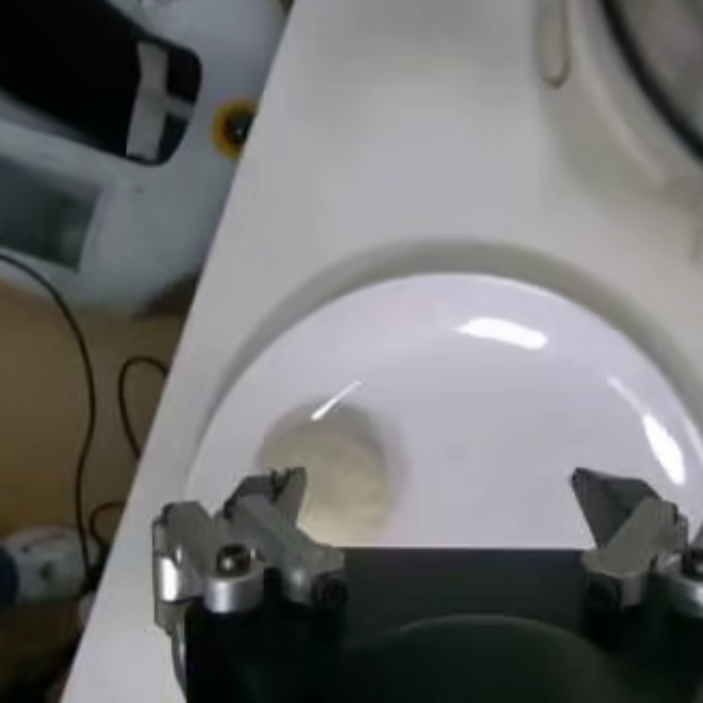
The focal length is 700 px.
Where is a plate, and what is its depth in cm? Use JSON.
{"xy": [498, 389], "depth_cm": 42.7}
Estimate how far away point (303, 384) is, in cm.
41.8
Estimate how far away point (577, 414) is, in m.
0.43
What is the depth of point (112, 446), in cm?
118.0
